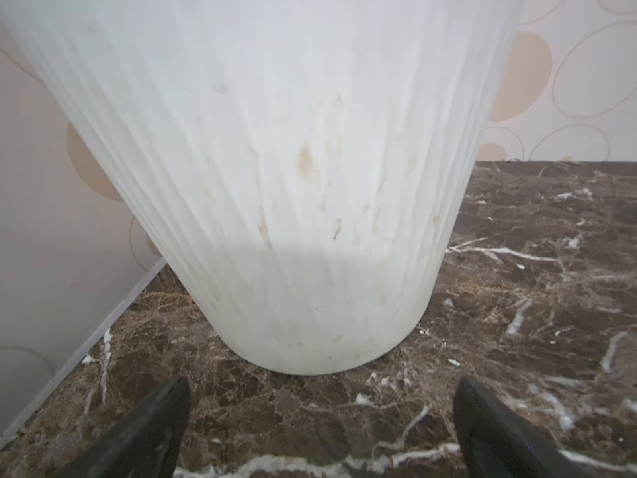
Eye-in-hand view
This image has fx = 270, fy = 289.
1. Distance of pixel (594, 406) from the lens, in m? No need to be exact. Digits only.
0.16
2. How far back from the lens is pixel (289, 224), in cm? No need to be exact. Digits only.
10
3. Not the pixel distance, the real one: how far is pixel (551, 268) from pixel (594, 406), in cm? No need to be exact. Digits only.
11
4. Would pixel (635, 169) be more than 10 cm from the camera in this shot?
yes
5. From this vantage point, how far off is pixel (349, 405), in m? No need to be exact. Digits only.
0.17
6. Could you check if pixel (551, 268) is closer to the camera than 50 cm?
yes
